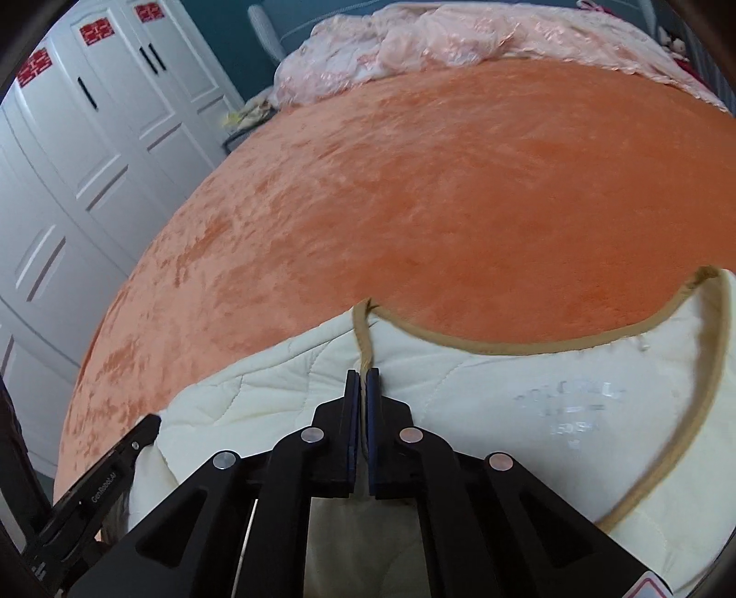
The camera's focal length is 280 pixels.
**Question:** Distance of the printed neck label located at 571,409 from the lens? Answer in meters.
**Answer:** I'd estimate 0.080 m.

**Question:** Farther one, the bed located at 460,183 or the jacket located at 528,405?
**Answer:** That's the bed.

**Question:** So how far away from us is the spot at pixel 517,265 in this picture? Answer in meters.
**Answer:** Somewhere near 0.125 m.

**Question:** how far away is the spot at pixel 460,367 from the camera in this shot
Answer in meters.
**Answer:** Estimated at 0.109 m.

**Question:** Now determine: the spot at pixel 268,181 or the spot at pixel 134,366, which is farther from the camera?
**Answer:** That would be the spot at pixel 268,181.

